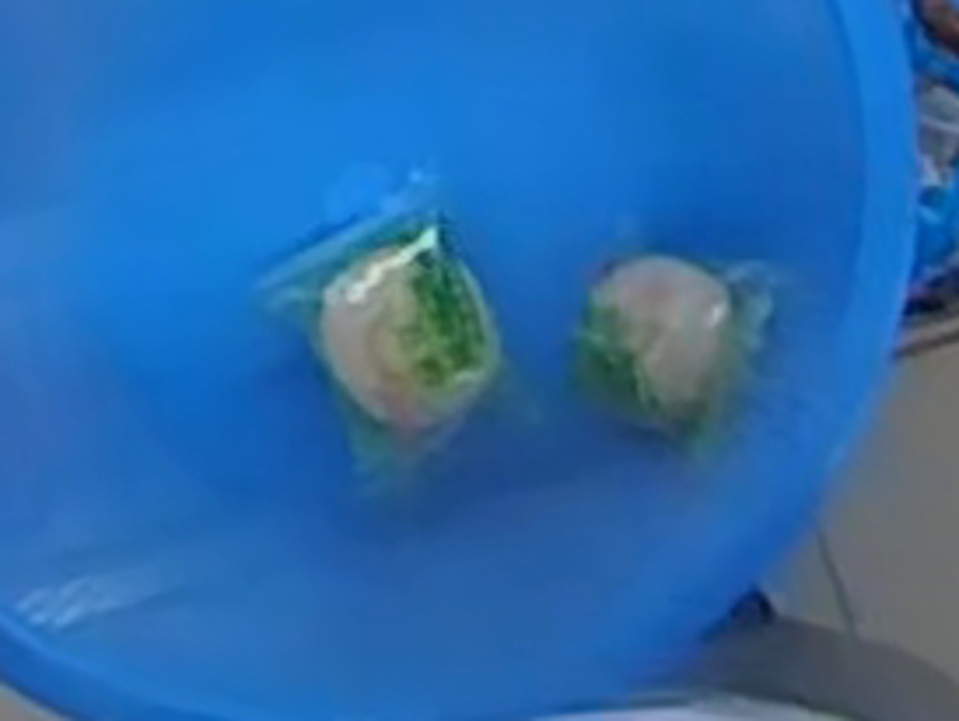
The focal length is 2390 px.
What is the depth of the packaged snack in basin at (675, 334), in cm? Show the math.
Edges: (576, 345), (763, 345)
Actual size ≈ 6.1 cm
Apparent size = 763 − 576 = 187 px
Depth = focal length × actual size / apparent size = 2390 × 6.1 / 187 = 78.0 cm
